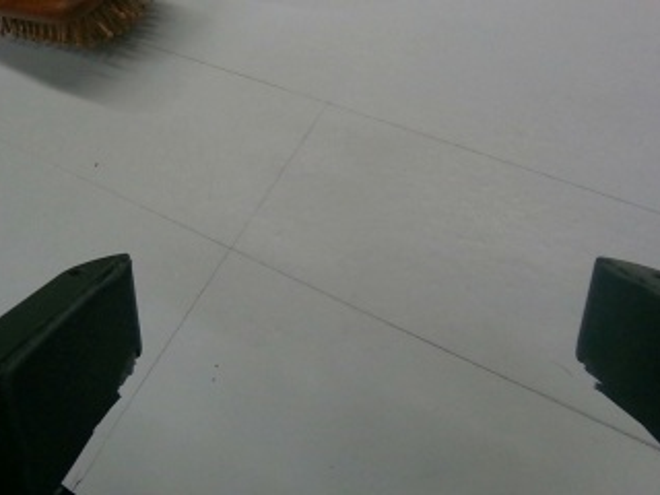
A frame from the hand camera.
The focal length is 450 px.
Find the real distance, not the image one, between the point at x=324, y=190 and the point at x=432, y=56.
10.0 centimeters.
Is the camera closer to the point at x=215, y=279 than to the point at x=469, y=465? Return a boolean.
False
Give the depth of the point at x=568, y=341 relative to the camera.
17.2 centimeters.
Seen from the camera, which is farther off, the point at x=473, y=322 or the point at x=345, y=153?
The point at x=345, y=153.
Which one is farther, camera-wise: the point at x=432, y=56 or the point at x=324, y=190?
The point at x=432, y=56.
